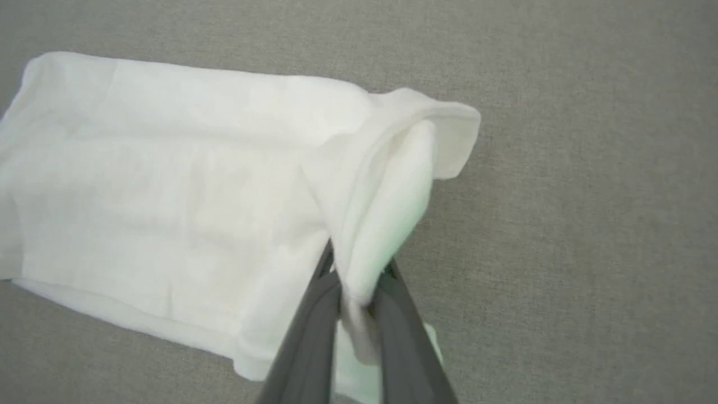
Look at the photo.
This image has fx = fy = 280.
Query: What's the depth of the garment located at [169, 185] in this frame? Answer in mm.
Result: 181
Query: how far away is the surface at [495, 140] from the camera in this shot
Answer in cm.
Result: 18.5
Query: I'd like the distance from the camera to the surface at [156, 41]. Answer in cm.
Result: 23.4
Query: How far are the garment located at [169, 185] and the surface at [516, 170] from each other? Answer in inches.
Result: 9.0
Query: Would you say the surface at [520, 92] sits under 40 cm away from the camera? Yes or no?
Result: yes
